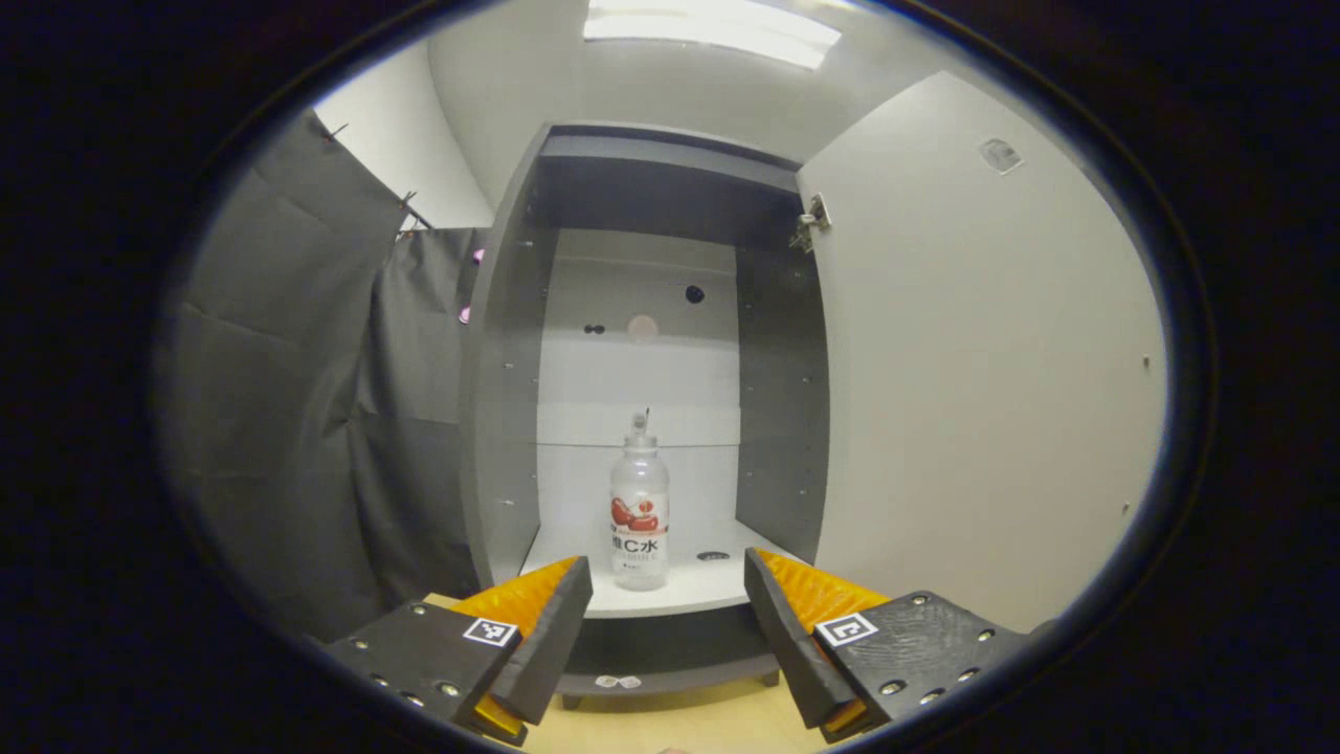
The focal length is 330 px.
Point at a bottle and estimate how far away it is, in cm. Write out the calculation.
Pixel: (640, 478)
Opposite edges: (611, 500), (667, 500)
Apparent size = 667 − 611 = 56 px
True size ≈ 5.2 cm
Depth = focal length × true size / apparent size = 330 × 5.2 / 56 = 30.6 cm
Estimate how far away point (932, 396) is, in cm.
18.7
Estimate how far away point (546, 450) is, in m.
0.468
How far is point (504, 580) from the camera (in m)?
0.227
